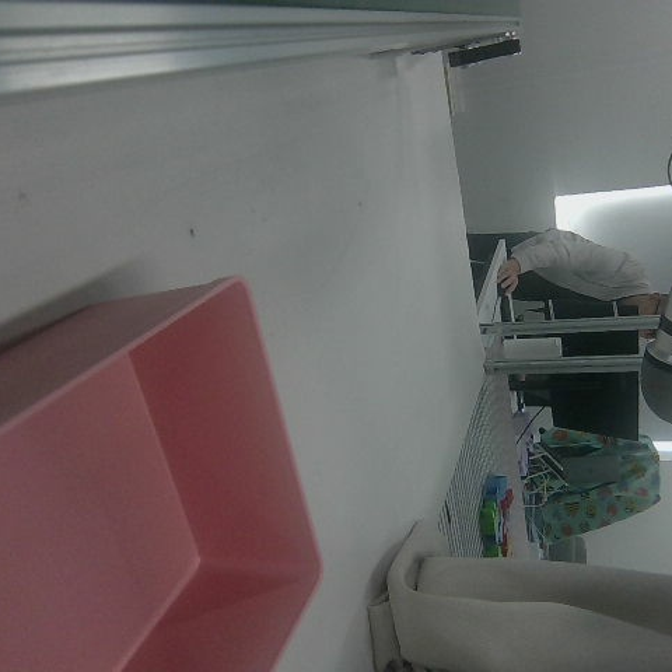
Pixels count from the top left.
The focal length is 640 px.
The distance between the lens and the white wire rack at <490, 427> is 1663 millimetres.
